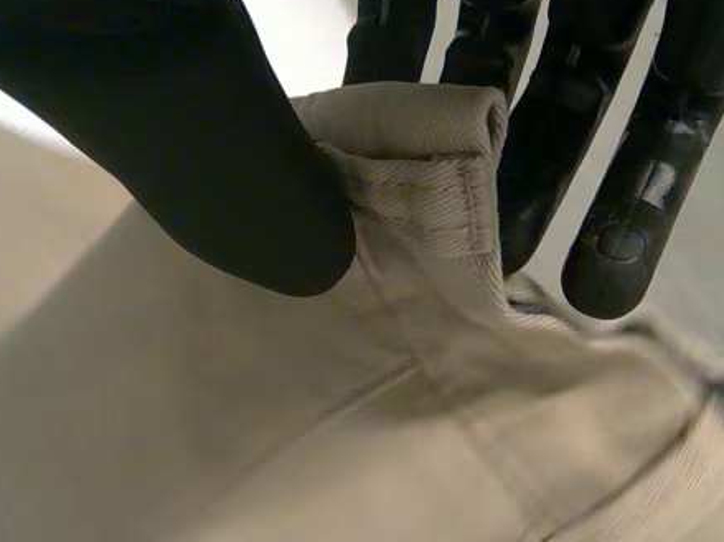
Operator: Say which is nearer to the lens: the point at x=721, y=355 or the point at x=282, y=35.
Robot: the point at x=721, y=355
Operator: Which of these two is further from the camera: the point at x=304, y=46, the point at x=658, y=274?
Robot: the point at x=304, y=46
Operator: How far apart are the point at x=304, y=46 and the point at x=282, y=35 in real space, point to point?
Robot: 3.0 cm
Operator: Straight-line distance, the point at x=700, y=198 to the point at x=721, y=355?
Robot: 14.1 cm
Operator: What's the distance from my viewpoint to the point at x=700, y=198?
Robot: 56.7 cm
